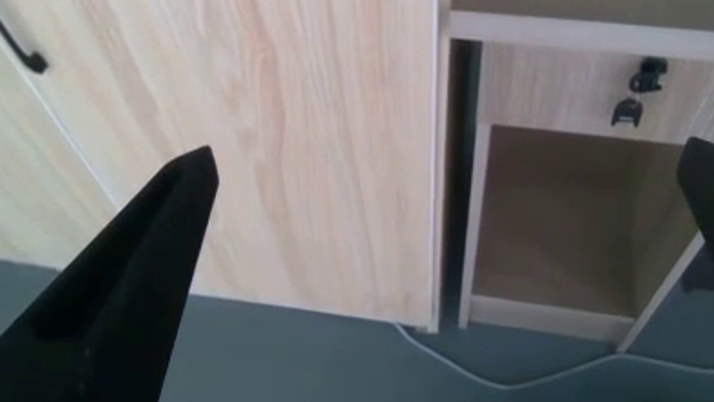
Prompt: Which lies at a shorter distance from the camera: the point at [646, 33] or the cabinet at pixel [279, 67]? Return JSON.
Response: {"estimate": "point at [646, 33]"}

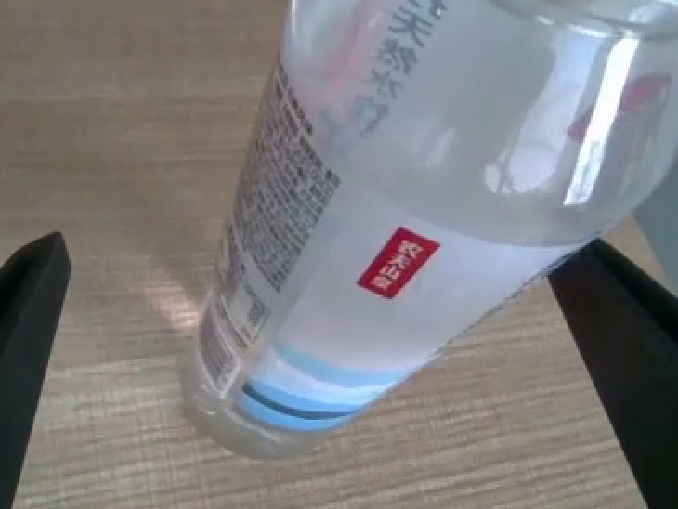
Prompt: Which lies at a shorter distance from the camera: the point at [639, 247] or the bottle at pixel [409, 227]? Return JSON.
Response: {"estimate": "bottle at pixel [409, 227]"}

